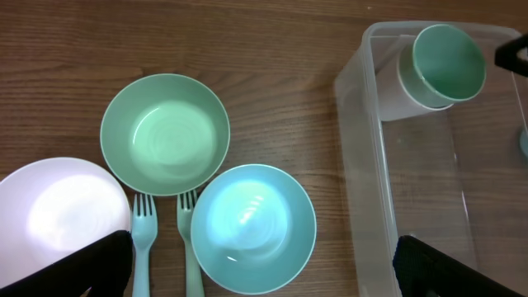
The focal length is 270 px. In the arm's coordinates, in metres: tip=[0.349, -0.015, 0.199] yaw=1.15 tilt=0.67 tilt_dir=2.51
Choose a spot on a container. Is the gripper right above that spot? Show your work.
Container: at (355, 165)
Going straight down, the gripper lands at: (232, 216)
Gap right in the picture ≈ 0.130 m
Gap up in the picture ≈ 0.056 m
Picture right, in the arm's axes = (cos(yaw), sin(yaw)) = (cos(1.15), sin(1.15)) = (0.408, 0.913)
Picture up, in the arm's axes = (-sin(yaw), cos(yaw)) = (-0.913, 0.408)
Move = gap right × picture right + gap up × picture up = 0.130 × (0.408, 0.913) + 0.056 × (-0.913, 0.408) = (0.002, 0.142) m
Target = tip + move = (0.349, -0.015) + (0.002, 0.142) = (0.351, 0.127) m
Distance to move = √(0.002² + 0.142²) = 0.142 m
Lined up (within 0.02 m)? 0.142 ≥ 0.02, so no
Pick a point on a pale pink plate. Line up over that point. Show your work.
Pale pink plate: at (57, 216)
Going straight down, the gripper lands at: (232, 216)
Gap right in the picture ≈ -0.175 m
Gap up in the picture ≈ -0.001 m
Picture right, in the arm's axes = (cos(yaw), sin(yaw)) = (cos(1.15), sin(1.15)) = (0.408, 0.913)
Picture up, in the arm's axes = (-sin(yaw), cos(yaw)) = (-0.913, 0.408)
Move = gap right × picture right + gap up × picture up = -0.175 × (0.408, 0.913) + (-0.001) × (-0.913, 0.408) = (-0.070, -0.160) m
Target = tip + move = (0.349, -0.015) + (-0.070, -0.160) = (0.279, -0.175) m
Distance to move = √((-0.070)² + (-0.160)²) = 0.175 m
Lined up before the move (within 0.02 m)? 0.175 ≥ 0.02, so no
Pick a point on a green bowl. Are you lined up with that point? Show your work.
Green bowl: at (165, 134)
Going straight down, the gripper lands at: (232, 216)
Gap right in the picture ≈ -0.078 m
Gap up in the picture ≈ 0.088 m
Picture right, in the arm's axes = (cos(yaw), sin(yaw)) = (cos(1.15), sin(1.15)) = (0.408, 0.913)
Picture up, in the arm's axes = (-sin(yaw), cos(yaw)) = (-0.913, 0.408)
Move = gap right × picture right + gap up × picture up = -0.078 × (0.408, 0.913) + 0.088 × (-0.913, 0.408) = (-0.112, -0.035) m
Target = tip + move = (0.349, -0.015) + (-0.112, -0.035) = (0.237, -0.050) m
Distance to move = √((-0.112)² + (-0.035)²) = 0.117 m
Lined up (within 0.02 m)? 0.117 ≥ 0.02, so no
